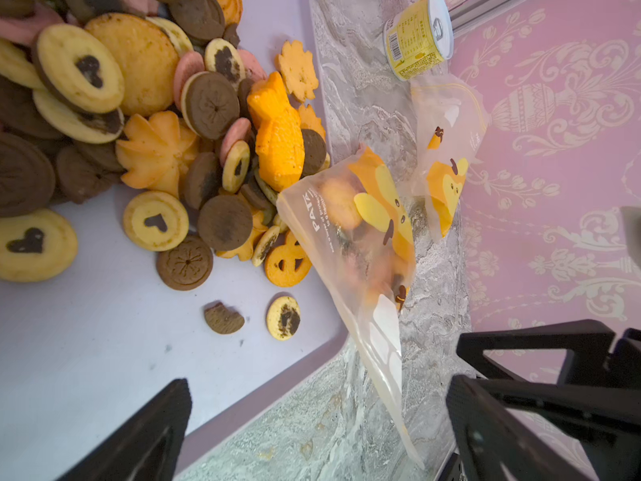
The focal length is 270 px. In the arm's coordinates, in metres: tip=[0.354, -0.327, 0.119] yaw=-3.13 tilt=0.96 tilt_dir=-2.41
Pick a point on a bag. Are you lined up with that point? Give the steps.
Bag: at (359, 233)
Going straight down, the gripper lands at: (198, 337)
Error right in the picture ≈ 0.093 m
Error up in the picture ≈ 0.063 m
Picture right, in the arm's axes = (cos(yaw), sin(yaw)) = (cos(-3.13), sin(-3.13)) = (-1.000, -0.012)
Picture up, in the arm's axes = (-sin(yaw), cos(yaw)) = (0.012, -1.000)
Move = error right · picture right + error up · picture up = 0.093 · (-1.000, -0.012) + 0.063 · (0.012, -1.000) = (-0.092, -0.064) m
Target = tip + move = (0.354, -0.327) + (-0.092, -0.064) = (0.262, -0.391) m
Distance to move = √((-0.092)² + (-0.064)²) = 0.112 m
Lined up (within 0.02 m)? 0.112 ≥ 0.02, so no
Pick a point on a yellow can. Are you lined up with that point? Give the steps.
Yellow can: at (418, 39)
Going straight down, the gripper lands at: (198, 337)
Error right in the picture ≈ 0.230 m
Error up in the picture ≈ 0.296 m
Picture right, in the arm's axes = (cos(yaw), sin(yaw)) = (cos(-3.13), sin(-3.13)) = (-1.000, -0.012)
Picture up, in the arm's axes = (-sin(yaw), cos(yaw)) = (0.012, -1.000)
Move = error right · picture right + error up · picture up = 0.230 · (-1.000, -0.012) + 0.296 · (0.012, -1.000) = (-0.226, -0.299) m
Target = tip + move = (0.354, -0.327) + (-0.226, -0.299) = (0.128, -0.626) m
Distance to move = √((-0.226)² + (-0.299)²) = 0.375 m
Lined up (within 0.02 m)? 0.375 ≥ 0.02, so no
